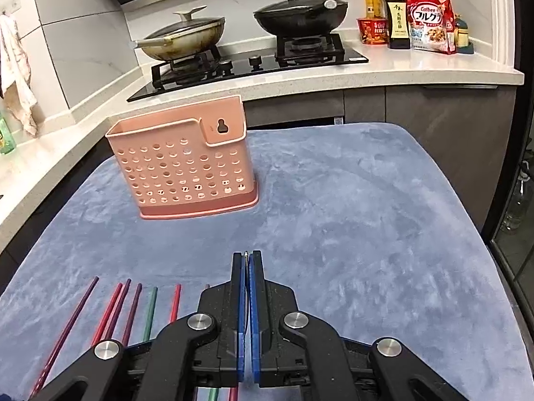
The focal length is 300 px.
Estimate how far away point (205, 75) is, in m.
0.93
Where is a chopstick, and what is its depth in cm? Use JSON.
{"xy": [76, 314], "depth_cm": 30.4}
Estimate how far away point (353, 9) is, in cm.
106.5
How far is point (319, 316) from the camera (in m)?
0.26
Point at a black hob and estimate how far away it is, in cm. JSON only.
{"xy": [294, 53], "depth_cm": 91.5}
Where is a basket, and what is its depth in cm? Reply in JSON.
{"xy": [182, 159], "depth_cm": 37.9}
